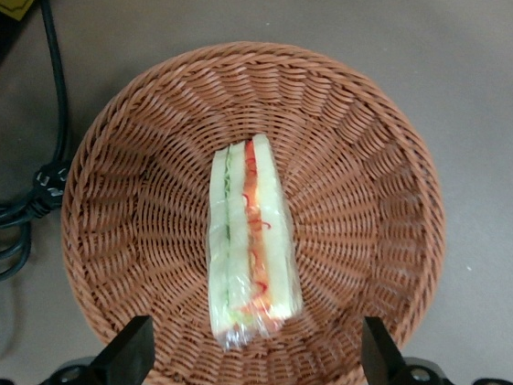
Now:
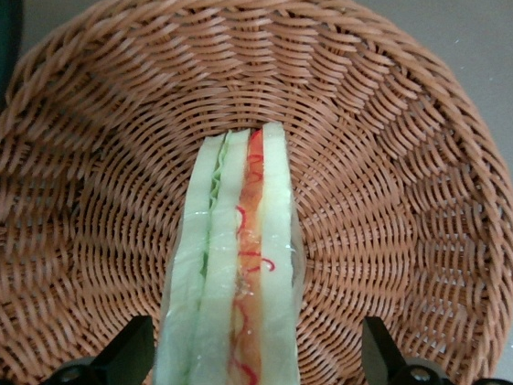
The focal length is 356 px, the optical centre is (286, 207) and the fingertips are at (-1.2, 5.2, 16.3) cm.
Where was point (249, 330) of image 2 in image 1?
[259, 263]
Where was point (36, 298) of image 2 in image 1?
[121, 279]
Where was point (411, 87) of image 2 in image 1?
[347, 95]
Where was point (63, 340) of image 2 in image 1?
[142, 306]
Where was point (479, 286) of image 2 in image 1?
[420, 224]
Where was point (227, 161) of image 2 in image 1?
[232, 165]
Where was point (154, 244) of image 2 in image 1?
[192, 231]
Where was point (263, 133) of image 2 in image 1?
[253, 142]
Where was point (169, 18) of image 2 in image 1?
[179, 79]
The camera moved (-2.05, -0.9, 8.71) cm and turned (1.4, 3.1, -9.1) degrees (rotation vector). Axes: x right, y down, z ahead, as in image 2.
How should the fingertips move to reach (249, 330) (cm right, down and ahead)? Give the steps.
Same point in image 1: (259, 263)
Lens distortion: small
Without the rotation = (259, 263) rotated by (-1.4, -3.1, 9.1) degrees = (230, 266)
Shift in y = 266 - 330 = -64 px
Pixels from centre = 266 - 207 = 59 px
Depth = (focal length × move down - pixels from centre × move ahead) / shift = (356 × (-0.9) - 59 × 8.71) / (-64) = (-320.4 - 513.89) / (-64) = -834.29 / (-64) = 13.0 cm
Right of the camera = (x - centre x) × depth / focal length = (249 - 286) × 13.0 / 356 = -1.4 cm
Down from the camera = (y - centre y) × depth / focal length = (330 - 207) × 13.0 / 356 = 4.5 cm
Offset = (right, down, depth) - fingertips = (-1.4, 4.5, 13.0) - (-1.2, 5.2, 16.3) = (-0.2, -0.7, -3.3) cm
Between the fingers? maybe
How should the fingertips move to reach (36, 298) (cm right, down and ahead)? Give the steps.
Same point in image 1: (121, 279)
Lens distortion: small
Without the rotation = (121, 279) rotated by (-1.4, -3.1, 9.1) degrees = (86, 261)
Shift in x = 86 - 36 = 50 px
Pixels from centre = 86 - 286 = -200 px
Depth = (focal length × move right - pixels from centre × move ahead) / shift = (356 × (-2.05) - (-200) × 8.71) / 50 = (-729.8 - (-1742)) / 50 = 1012.2 / 50 = 20.2 cm
Right of the camera ≈ -14.4 cm
Down from the camera ≈ 5.2 cm
Offset = (right, down, depth) - fingertips = (-14.4, 5.2, 20.2) - (-1.2, 5.2, 16.3) = (-13.2, 0.0, 3.9) cm
Between the fingers? no
